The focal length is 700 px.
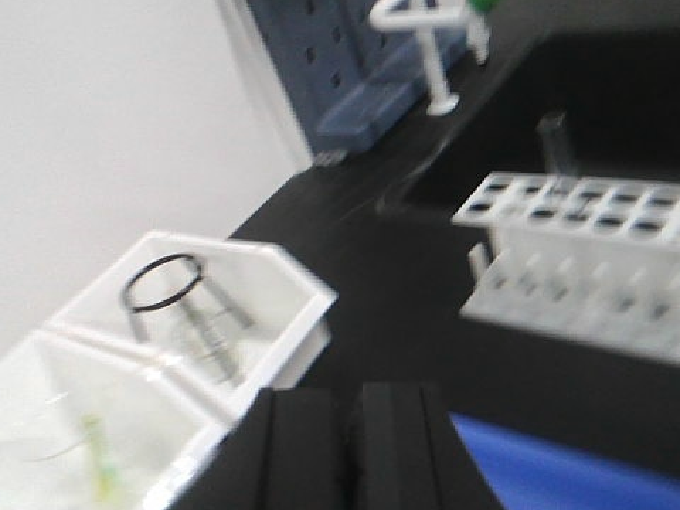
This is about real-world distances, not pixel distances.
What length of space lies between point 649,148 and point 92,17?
2.679 feet

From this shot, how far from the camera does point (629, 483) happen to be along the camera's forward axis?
1.443 ft

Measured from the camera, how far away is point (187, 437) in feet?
1.89

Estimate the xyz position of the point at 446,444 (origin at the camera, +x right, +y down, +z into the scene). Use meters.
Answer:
(0.016, 0.028, 0.102)

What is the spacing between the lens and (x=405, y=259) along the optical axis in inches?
30.14

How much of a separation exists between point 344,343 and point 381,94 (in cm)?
47.7

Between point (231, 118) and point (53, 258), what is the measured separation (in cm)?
30.0

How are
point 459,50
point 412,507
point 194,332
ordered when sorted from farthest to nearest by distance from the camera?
point 459,50 → point 194,332 → point 412,507

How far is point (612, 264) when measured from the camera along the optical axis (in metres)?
0.56

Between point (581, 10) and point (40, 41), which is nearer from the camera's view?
point (40, 41)

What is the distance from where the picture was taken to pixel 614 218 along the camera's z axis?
55.7cm

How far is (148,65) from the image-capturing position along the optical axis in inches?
32.05

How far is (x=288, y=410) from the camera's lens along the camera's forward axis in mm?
110

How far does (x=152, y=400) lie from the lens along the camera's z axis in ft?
1.89

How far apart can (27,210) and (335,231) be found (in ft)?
1.13

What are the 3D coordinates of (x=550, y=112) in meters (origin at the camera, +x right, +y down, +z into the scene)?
(0.352, -0.237, 1.162)

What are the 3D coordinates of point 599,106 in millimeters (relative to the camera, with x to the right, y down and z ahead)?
(414, -236, 1109)

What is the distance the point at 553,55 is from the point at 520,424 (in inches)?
30.34

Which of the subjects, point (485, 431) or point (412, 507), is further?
point (485, 431)

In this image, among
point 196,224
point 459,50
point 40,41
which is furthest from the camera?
point 459,50

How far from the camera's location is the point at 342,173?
0.97 metres

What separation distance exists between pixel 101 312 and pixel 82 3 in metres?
0.33

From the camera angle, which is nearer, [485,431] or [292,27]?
[485,431]
